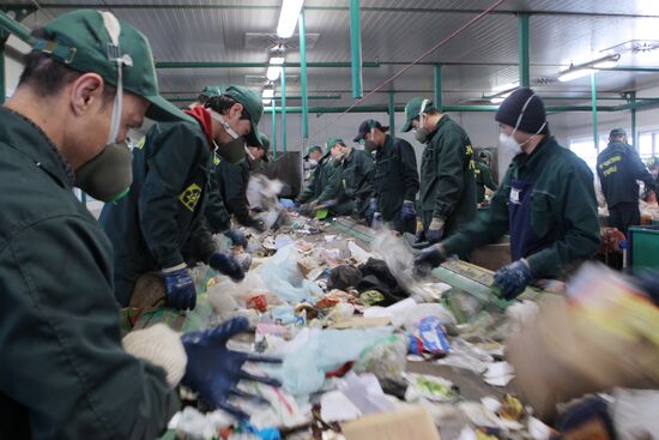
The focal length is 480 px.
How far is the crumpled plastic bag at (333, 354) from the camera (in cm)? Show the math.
Endpoints: (295, 396), (389, 326)
Real size ~ 37.2 cm
Size in pixels = sqrt((389 - 295)**2 + (396 - 326)**2) = 117 px
Distance from the camera = focal length * real size / size in pixels = 480 * 37.2 / 117 = 152.6 cm
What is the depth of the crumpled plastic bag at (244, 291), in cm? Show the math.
Endpoints: (206, 298), (267, 287)
Real size ~ 29.9 cm
Size in pixels = sqrt((267 - 206)**2 + (298 - 287)**2) = 62 px
Distance from the camera = focal length * real size / size in pixels = 480 * 29.9 / 62 = 231.5 cm
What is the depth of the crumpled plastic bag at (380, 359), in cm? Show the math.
Endpoints: (353, 364), (406, 364)
Real size ~ 16.3 cm
Size in pixels = 406 - 353 = 53 px
Distance from the camera = focal length * real size / size in pixels = 480 * 16.3 / 53 = 147.6 cm
